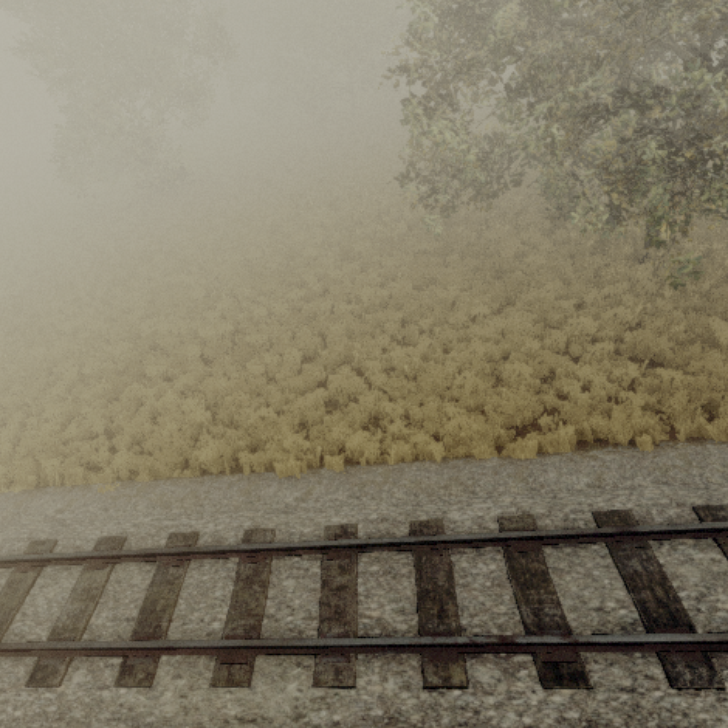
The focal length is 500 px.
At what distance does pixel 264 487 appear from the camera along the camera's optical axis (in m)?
9.31

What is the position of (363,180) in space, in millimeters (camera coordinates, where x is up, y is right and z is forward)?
(9490, -174, 26337)

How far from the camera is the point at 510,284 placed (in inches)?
580

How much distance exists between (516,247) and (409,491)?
10.5 metres

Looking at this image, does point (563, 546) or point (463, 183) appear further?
point (463, 183)

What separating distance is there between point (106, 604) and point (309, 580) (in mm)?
3295

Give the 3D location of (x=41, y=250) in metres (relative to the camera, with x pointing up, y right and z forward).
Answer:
(5.84, -16.62, 24.19)

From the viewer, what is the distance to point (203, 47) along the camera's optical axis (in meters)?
26.0

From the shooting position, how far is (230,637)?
6.71m

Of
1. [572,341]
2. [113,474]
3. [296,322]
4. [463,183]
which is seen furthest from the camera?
[463,183]

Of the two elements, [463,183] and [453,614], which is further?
[463,183]

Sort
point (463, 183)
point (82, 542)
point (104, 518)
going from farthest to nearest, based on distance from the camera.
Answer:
1. point (463, 183)
2. point (104, 518)
3. point (82, 542)

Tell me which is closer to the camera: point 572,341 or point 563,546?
point 563,546

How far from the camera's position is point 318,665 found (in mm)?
6321

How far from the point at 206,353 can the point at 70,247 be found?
54.9 feet

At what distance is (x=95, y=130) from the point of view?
1083 inches

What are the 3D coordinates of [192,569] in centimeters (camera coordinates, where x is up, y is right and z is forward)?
(-337, -282, 775)

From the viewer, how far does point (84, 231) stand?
26.9 m

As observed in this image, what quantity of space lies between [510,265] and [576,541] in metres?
9.96

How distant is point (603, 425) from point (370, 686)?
6.60 meters

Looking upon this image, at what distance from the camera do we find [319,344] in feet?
45.9

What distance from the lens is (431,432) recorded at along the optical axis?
408 inches
